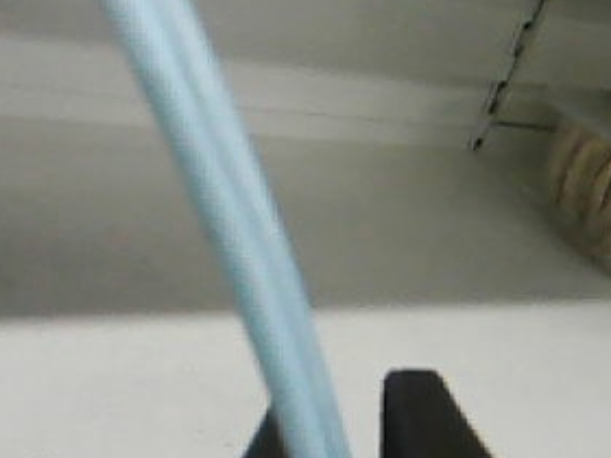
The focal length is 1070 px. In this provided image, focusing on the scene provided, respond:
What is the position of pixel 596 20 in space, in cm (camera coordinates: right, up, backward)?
(22.2, 16.0, -81.0)

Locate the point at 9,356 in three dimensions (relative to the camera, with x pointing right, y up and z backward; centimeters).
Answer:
(-11.6, -4.9, -43.1)

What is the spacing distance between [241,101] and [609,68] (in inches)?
12.57

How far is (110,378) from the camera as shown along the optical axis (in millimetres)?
440

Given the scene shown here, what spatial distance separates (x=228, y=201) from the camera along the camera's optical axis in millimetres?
87

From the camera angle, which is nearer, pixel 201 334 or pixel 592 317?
pixel 201 334

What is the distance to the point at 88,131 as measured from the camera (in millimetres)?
606

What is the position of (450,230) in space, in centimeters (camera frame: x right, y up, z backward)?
(8.9, 0.0, -66.4)

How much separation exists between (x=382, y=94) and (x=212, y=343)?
33.0 cm

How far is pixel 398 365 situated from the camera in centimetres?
52.0

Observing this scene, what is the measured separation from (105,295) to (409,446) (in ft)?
1.325

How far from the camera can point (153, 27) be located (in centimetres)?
8.1

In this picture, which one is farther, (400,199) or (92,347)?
(400,199)

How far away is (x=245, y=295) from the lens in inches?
3.56

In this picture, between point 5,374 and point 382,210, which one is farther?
point 382,210

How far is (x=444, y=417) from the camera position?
0.341 feet

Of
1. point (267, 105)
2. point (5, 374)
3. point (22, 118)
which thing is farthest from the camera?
point (267, 105)

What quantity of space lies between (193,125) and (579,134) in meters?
0.656

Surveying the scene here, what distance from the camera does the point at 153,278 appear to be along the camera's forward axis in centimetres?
51.3

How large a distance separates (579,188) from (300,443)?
25.50 inches

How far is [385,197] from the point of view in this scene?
0.669 m

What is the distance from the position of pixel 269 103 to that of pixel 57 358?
1.058 ft

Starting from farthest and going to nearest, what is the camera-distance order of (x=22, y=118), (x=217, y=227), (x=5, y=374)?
(x=22, y=118) > (x=5, y=374) > (x=217, y=227)
